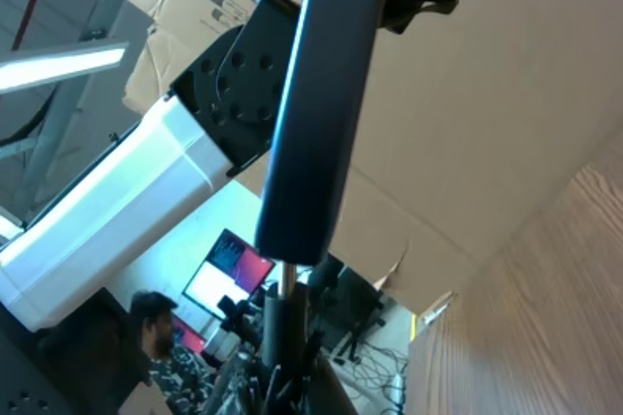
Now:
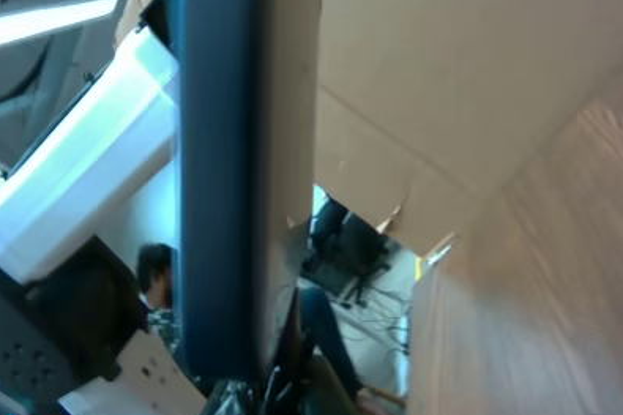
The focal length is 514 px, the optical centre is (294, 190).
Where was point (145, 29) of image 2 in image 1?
[174, 97]
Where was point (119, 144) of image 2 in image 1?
[135, 202]
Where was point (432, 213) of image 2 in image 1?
[430, 272]
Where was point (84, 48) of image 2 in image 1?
[89, 94]
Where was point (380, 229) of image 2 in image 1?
[378, 285]
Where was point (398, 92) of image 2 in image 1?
[397, 152]
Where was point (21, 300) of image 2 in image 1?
[31, 349]
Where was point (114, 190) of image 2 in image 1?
[127, 245]
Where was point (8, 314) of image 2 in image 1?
[14, 364]
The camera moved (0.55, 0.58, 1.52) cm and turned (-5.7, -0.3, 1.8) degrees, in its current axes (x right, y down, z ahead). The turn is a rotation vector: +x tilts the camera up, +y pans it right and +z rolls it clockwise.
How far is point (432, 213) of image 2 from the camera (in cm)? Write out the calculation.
In image 1: (430, 272)
Lens distortion: small
Corrected for the turn = (430, 272) rotated by (5.7, 0.3, -1.8) degrees = (433, 216)
Shift in y = 216 - 213 = 3 px, too small to triangulate
Estimated depth ≈ 91.2 cm
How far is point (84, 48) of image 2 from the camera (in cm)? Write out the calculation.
In image 1: (89, 94)
Lens distortion: small
Corrected for the turn = (89, 94) rotated by (5.7, 0.3, -1.8) degrees = (84, 47)
Shift in y = 47 - 48 = -1 px, too small to triangulate
Estimated depth ≈ 445.1 cm
